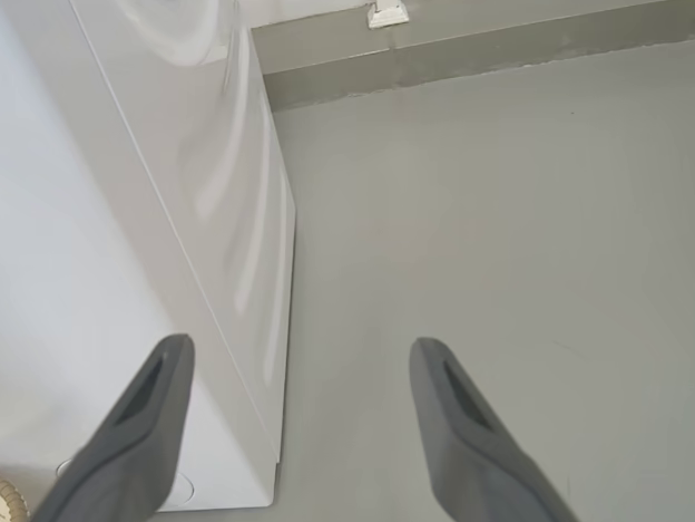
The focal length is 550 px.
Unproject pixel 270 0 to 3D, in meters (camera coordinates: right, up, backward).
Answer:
(-0.131, 0.444, -0.906)

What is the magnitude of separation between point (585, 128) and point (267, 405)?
563mm

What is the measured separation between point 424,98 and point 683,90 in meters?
0.346

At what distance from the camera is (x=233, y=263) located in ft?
1.279

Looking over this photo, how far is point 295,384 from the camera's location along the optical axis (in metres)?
0.517

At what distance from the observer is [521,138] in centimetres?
75.2

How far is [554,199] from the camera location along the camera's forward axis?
0.654m

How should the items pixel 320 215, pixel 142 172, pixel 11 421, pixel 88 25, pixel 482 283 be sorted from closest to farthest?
pixel 88 25 < pixel 142 172 < pixel 11 421 < pixel 482 283 < pixel 320 215

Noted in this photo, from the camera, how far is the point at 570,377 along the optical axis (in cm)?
48.4

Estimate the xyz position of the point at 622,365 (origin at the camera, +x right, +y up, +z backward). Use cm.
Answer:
(23.2, -8.8, -48.4)

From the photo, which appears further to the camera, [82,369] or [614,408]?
[614,408]

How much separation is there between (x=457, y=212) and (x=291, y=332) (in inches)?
9.91

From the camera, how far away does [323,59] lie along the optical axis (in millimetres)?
848

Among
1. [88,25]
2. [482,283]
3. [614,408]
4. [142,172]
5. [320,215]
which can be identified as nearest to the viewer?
[88,25]

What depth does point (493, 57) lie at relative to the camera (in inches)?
33.61

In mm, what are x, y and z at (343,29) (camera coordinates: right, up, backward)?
(-6, 388, -906)

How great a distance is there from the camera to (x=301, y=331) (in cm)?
56.2

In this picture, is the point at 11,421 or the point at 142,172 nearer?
the point at 142,172

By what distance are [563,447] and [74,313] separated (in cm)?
37.2

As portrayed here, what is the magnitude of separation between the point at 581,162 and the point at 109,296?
2.005ft

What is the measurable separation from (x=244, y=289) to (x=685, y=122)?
2.019 ft

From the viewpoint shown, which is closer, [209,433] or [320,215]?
[209,433]

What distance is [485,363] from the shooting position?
50.7cm
